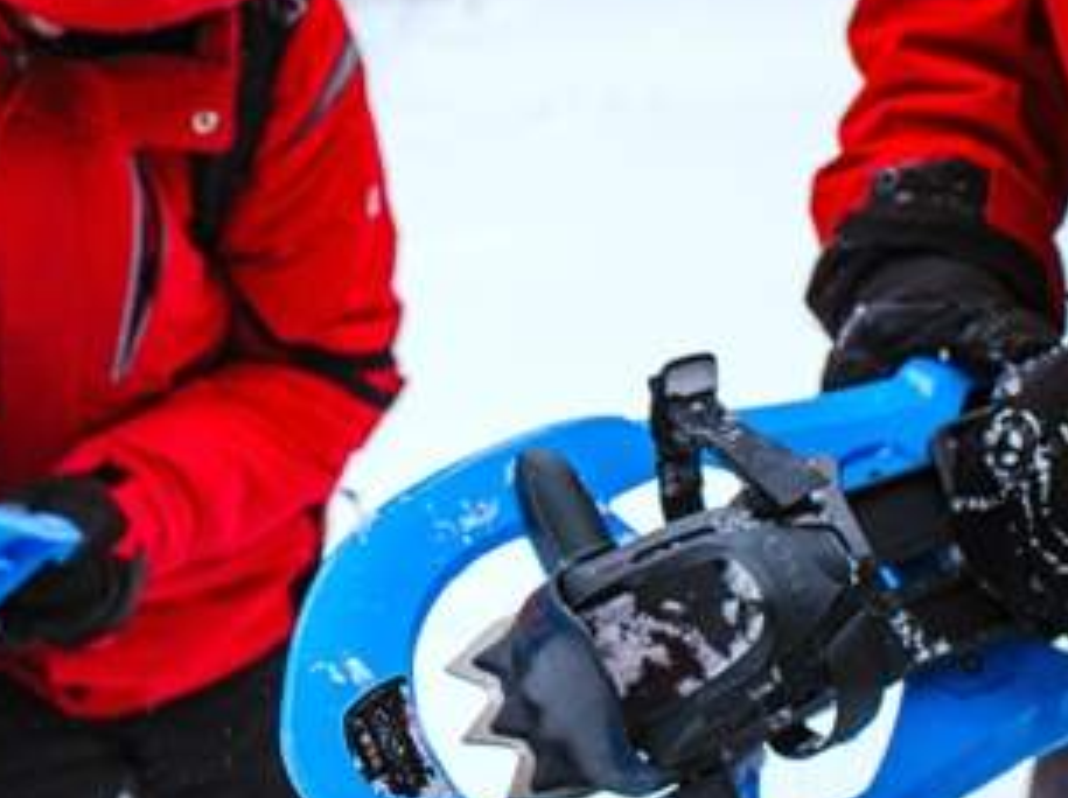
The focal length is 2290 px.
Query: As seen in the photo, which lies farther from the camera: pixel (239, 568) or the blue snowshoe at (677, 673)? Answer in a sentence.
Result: Of the two, pixel (239, 568) and the blue snowshoe at (677, 673), the farther is pixel (239, 568).
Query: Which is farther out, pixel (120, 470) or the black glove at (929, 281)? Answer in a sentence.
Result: Of pixel (120, 470) and the black glove at (929, 281), the more distant from the viewpoint is pixel (120, 470).
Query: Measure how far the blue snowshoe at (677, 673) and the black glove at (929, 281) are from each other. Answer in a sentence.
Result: The vector from the blue snowshoe at (677, 673) to the black glove at (929, 281) has a length of 1.1 ft.
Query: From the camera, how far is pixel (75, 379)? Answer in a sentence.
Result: Pixel (75, 379) has a depth from the camera of 5.5 ft.
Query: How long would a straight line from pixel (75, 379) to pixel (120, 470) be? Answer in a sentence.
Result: The vector from pixel (75, 379) to pixel (120, 470) has a length of 0.3 ft.
